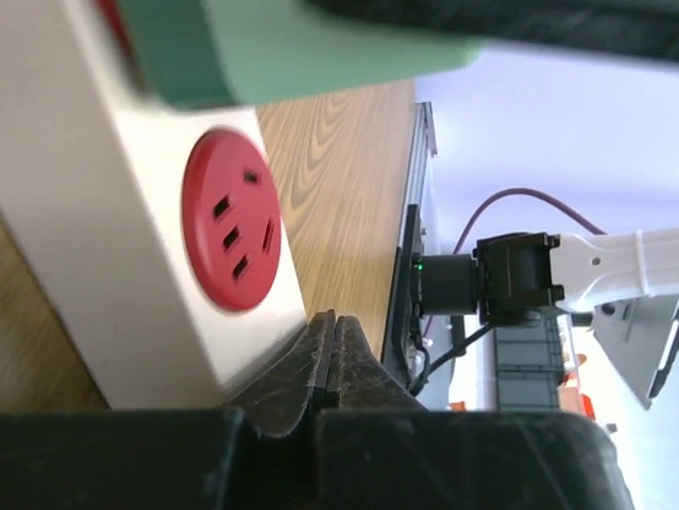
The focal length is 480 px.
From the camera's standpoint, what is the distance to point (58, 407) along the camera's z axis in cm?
8.9

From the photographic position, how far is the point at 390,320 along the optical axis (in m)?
0.416

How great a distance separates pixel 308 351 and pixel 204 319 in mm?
31

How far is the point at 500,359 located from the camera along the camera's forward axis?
2.707 meters

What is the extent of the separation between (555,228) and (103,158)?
0.864 metres

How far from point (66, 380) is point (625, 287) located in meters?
0.402

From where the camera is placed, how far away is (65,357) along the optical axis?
91mm

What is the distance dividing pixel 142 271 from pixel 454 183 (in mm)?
757

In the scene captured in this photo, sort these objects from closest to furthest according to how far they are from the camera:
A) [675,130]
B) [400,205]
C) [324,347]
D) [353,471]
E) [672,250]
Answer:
[353,471], [324,347], [672,250], [400,205], [675,130]

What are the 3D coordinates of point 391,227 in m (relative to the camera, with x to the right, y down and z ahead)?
(0.047, -0.025, 0.434)

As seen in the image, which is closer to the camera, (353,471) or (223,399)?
(353,471)

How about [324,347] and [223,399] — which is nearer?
[223,399]

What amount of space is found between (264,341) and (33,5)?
2.86 inches

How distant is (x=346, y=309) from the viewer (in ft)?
0.915

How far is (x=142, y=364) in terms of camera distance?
91 mm

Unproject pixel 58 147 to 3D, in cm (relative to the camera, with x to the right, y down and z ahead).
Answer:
(-4.1, -1.5, 7.0)

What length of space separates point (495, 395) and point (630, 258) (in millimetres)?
2427

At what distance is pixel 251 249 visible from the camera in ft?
0.325

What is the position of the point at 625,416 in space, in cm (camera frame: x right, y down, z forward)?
(161.2, 90.7, 260.1)

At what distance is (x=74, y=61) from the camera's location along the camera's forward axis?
2.47 inches

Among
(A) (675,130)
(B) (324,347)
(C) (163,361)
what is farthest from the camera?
(A) (675,130)

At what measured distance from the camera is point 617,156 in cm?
69.9

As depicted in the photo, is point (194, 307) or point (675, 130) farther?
point (675, 130)
